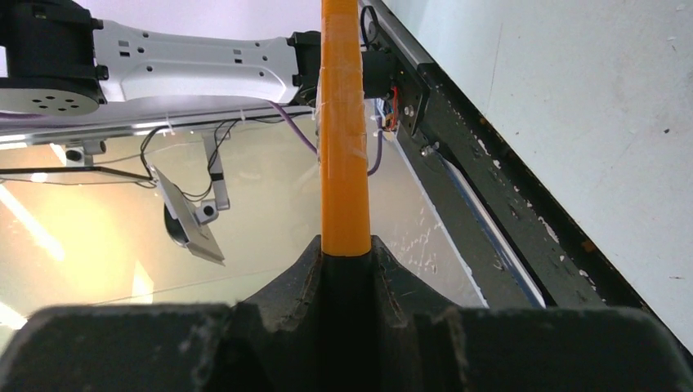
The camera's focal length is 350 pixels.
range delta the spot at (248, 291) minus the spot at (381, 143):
1118mm
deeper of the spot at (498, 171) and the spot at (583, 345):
the spot at (498, 171)
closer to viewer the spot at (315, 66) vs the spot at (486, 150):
the spot at (486, 150)
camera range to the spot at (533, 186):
279mm
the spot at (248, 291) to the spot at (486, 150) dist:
1557mm
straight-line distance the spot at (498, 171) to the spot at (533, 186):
36mm
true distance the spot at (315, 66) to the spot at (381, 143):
177mm
